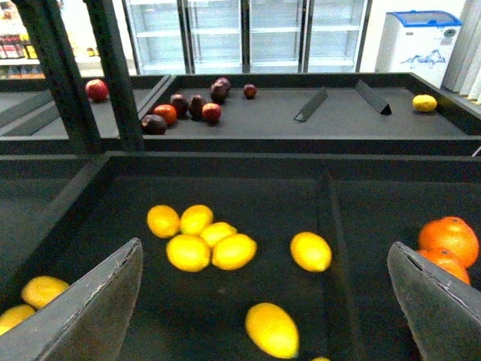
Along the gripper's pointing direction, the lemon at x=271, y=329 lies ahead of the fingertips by 18.5 centimeters.
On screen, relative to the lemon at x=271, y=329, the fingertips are higher.
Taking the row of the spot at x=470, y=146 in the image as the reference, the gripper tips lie below it.
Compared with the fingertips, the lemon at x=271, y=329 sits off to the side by 3.5 centimeters to the right.
